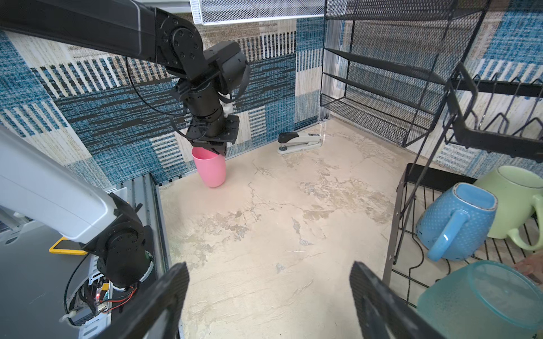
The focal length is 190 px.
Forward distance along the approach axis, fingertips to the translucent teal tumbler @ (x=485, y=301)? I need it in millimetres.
53 mm
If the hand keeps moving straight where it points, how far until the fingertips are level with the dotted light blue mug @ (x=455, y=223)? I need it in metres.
0.162 m
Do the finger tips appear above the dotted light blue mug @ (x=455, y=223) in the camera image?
no
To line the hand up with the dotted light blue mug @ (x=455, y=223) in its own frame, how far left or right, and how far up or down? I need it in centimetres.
right: 28.0 cm and down: 11.0 cm
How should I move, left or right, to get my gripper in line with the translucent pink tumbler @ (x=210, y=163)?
left
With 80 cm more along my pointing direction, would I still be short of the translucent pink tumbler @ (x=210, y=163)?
no
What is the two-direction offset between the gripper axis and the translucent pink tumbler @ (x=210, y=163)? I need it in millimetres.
left: 145 mm and down: 111 mm
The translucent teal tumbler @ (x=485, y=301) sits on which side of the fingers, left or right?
right
